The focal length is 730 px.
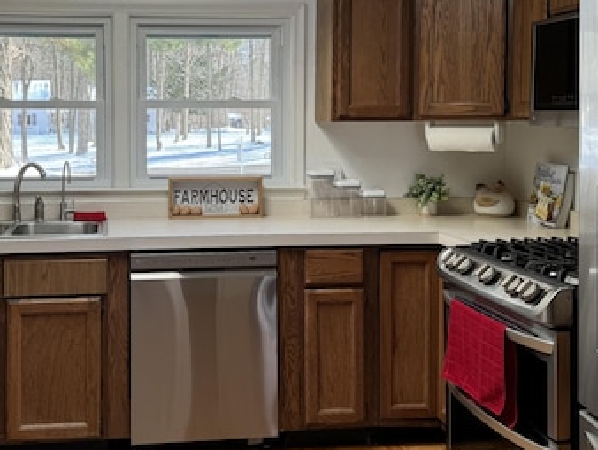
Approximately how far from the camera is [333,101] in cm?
345

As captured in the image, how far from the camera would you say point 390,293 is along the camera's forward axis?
3243 millimetres

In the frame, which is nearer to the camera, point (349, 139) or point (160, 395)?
point (160, 395)

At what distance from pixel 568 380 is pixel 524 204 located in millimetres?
1615

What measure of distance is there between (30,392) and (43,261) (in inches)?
21.0

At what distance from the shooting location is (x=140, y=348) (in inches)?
118

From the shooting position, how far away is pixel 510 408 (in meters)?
2.50

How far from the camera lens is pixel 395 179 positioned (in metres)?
3.86

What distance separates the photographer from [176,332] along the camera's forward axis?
118 inches

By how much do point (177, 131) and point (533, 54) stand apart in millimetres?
1666

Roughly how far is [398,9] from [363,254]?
45.5 inches

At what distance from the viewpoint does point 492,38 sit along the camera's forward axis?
333 cm

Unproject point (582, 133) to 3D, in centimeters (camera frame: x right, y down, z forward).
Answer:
(75, -25, 207)

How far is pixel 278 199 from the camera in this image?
3.73 metres

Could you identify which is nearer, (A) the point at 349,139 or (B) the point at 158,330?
(B) the point at 158,330

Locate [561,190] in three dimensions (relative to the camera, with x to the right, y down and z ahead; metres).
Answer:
(1.14, -0.16, 3.43)

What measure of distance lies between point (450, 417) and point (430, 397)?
342 millimetres

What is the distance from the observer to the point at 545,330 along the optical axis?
2333 millimetres

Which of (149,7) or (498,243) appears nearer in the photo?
(498,243)

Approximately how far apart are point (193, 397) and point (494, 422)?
3.80 ft

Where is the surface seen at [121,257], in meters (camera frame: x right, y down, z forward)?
(-0.72, 0.13, 2.94)
